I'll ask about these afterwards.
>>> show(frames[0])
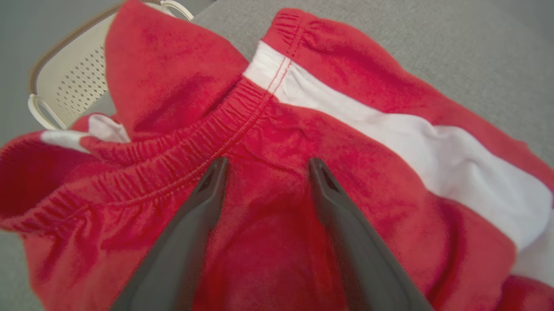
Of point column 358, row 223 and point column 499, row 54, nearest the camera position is point column 358, row 223.
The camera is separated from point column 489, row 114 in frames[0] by 14.9 cm.
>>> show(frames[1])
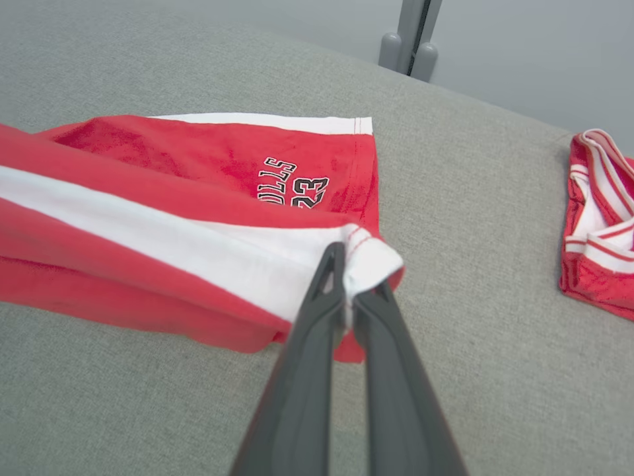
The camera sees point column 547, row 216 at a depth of 26.5 cm.
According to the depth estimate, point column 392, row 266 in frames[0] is 5.7 cm from the camera.
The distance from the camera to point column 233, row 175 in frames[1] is 27.9 cm.
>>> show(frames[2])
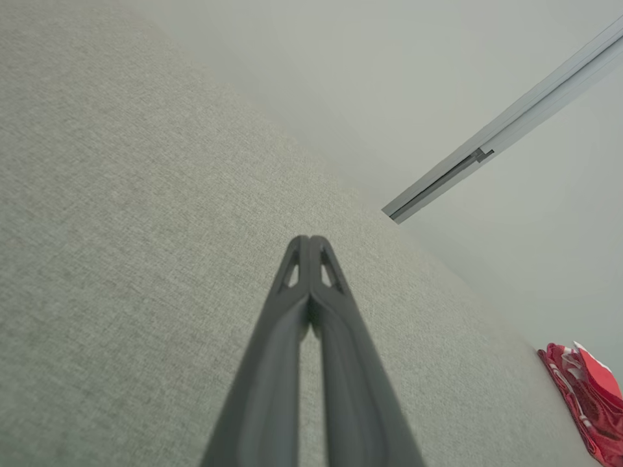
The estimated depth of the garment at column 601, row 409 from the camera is 43.0 cm.
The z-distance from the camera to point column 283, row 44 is 60.9 cm.
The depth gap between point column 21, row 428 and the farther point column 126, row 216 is 7.1 cm.
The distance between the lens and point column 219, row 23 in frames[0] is 19.0 cm.
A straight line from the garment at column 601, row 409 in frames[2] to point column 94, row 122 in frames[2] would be 68.0 cm long.
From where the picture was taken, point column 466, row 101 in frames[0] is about 15.2 cm away.
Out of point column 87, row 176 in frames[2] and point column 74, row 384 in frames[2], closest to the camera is point column 74, row 384 in frames[2].
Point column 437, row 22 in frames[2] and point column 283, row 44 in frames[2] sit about 28.5 cm from each other.
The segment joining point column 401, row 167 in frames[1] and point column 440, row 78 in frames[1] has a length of 44.2 cm.
